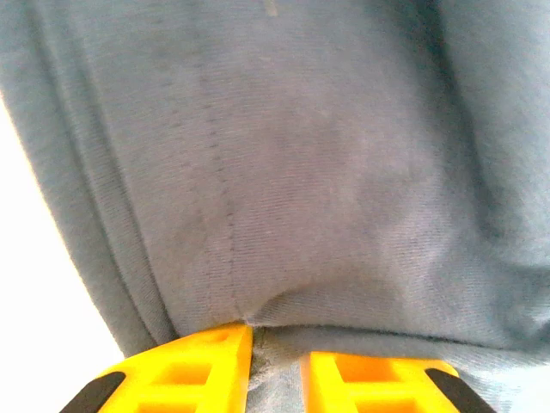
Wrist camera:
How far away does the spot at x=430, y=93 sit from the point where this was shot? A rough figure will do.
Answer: about 74 millimeters
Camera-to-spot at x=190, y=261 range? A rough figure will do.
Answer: about 78 millimeters
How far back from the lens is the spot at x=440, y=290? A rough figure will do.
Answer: about 71 millimeters
